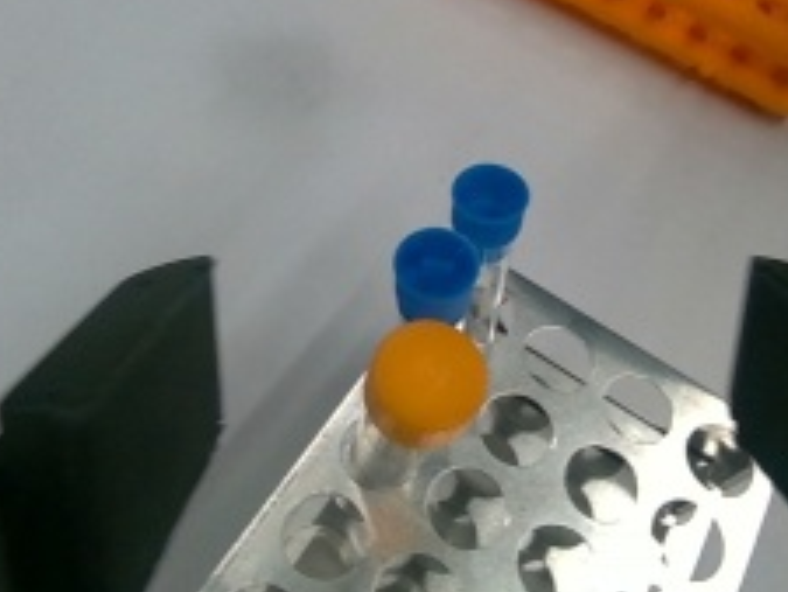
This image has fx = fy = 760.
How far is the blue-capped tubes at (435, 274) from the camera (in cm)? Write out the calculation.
True size ~ 1.6 cm
Edge pixels: (394, 274), (478, 274)
Apparent size = 478 - 394 = 84 px
Depth = focal length * true size / apparent size = 760 * 1.6 / 84 = 14.5 cm
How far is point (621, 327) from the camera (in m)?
0.293
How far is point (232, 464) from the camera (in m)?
0.243
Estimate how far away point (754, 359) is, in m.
0.092
